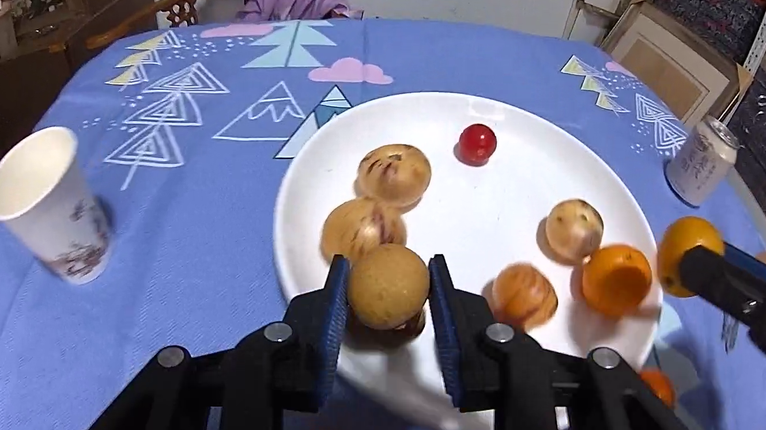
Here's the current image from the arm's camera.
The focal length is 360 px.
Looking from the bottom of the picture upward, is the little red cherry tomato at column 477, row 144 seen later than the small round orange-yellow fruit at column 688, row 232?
Yes
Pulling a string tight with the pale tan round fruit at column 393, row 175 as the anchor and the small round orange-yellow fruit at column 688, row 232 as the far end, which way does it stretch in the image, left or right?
Right
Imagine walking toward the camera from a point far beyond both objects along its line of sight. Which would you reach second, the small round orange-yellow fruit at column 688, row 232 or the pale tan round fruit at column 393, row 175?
The small round orange-yellow fruit
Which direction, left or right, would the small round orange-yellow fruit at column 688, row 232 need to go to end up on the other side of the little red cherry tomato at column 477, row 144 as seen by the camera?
Left
